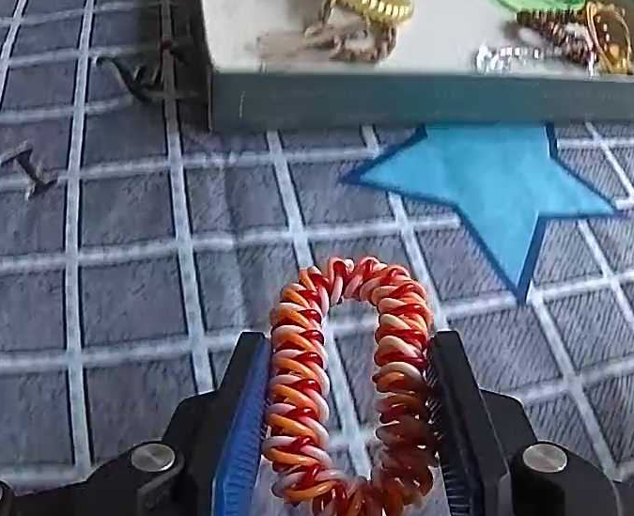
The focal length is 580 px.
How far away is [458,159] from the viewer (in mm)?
254

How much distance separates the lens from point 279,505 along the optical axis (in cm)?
16.4

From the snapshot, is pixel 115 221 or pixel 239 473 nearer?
pixel 239 473

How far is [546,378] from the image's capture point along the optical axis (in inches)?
7.84

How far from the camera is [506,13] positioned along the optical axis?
0.330 metres

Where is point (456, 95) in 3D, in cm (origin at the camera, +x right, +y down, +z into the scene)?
(6.2, -7.1, 24.4)

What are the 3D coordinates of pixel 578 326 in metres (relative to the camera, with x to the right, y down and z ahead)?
(0.103, 0.029, 0.213)

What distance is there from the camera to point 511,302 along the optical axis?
215mm

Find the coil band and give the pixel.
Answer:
[351,394]

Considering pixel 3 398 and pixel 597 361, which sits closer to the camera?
pixel 3 398

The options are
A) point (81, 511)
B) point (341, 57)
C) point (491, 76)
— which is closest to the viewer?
point (81, 511)

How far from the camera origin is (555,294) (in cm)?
22.0

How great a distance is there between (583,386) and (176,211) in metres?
0.168

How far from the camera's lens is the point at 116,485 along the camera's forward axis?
0.073 metres

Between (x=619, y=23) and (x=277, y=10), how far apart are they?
0.734ft

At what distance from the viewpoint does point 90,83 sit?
24.8cm

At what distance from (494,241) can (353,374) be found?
0.282ft

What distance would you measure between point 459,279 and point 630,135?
15.9 centimetres
